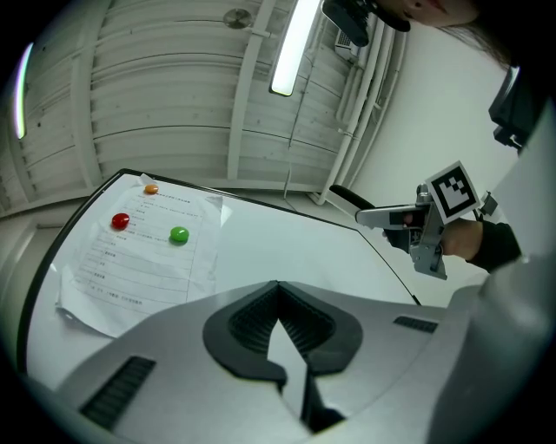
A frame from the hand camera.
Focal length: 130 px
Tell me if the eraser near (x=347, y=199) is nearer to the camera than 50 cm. yes
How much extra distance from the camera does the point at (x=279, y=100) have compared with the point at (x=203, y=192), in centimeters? ~78.2 cm
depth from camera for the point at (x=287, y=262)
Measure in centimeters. ~26.8 cm
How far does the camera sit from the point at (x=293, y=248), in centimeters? ~31.9 cm
